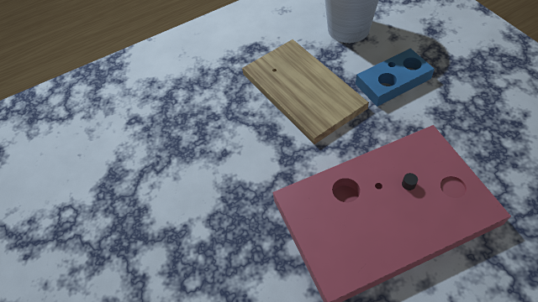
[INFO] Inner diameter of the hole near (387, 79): 2.2 centimetres
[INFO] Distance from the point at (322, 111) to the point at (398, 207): 14.5 centimetres
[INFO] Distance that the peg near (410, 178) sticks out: 1.1 centimetres
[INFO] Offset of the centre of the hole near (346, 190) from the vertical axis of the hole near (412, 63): 19.7 centimetres
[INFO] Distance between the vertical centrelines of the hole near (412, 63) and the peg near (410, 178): 17.2 centimetres
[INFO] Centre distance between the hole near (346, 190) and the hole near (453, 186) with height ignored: 10.4 centimetres
